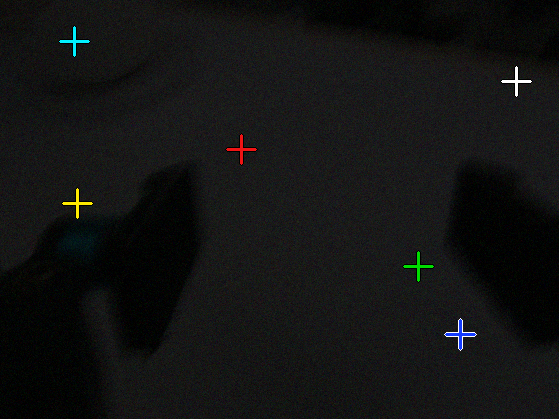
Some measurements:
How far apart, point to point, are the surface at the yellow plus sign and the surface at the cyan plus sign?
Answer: 0.124 m
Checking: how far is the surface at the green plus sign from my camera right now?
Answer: 0.191 m
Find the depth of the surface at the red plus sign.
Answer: 0.273 m
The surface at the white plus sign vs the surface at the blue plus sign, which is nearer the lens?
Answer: the surface at the blue plus sign
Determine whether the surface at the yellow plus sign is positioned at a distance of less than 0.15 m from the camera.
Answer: no
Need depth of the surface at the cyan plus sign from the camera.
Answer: 0.280 m
